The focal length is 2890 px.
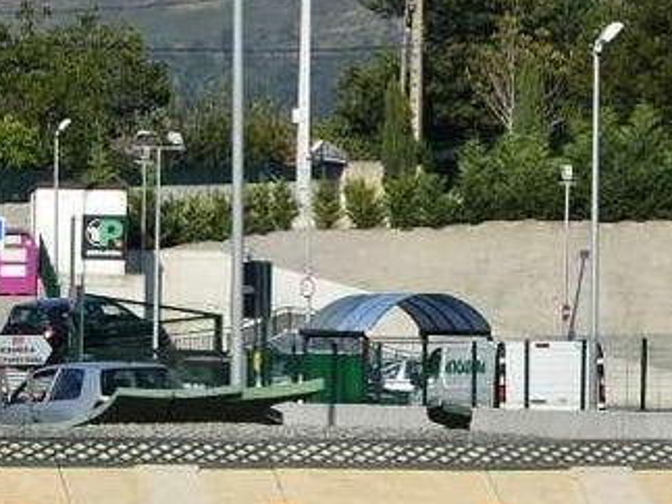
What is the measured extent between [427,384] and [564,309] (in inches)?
1132

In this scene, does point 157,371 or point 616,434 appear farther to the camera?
point 157,371

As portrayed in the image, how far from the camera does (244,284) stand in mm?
37140

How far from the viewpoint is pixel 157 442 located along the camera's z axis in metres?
25.1

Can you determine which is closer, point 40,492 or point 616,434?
point 40,492

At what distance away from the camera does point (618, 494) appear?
25252 millimetres

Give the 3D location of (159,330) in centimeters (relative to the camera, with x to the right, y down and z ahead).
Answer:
(-358, 158, 5857)

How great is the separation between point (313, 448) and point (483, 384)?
20.8m

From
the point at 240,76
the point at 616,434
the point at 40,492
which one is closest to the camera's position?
the point at 40,492

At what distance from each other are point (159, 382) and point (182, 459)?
13.6m

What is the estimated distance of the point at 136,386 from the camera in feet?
122

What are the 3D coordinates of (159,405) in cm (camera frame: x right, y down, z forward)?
(-173, 150, 2828)

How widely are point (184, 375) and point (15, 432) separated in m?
19.7

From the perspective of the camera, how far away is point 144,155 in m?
76.9

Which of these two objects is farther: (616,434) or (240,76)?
(240,76)

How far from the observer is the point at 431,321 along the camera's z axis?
5470cm

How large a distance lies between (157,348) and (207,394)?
2464 cm

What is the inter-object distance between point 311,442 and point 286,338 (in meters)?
30.4

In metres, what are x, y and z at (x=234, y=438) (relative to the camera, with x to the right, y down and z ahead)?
(-0.90, 1.64, 25.38)

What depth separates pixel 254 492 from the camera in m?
24.7

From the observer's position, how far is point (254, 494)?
24697mm

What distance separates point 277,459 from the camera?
24958 mm

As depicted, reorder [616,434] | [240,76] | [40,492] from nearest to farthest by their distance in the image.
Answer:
[40,492] < [616,434] < [240,76]
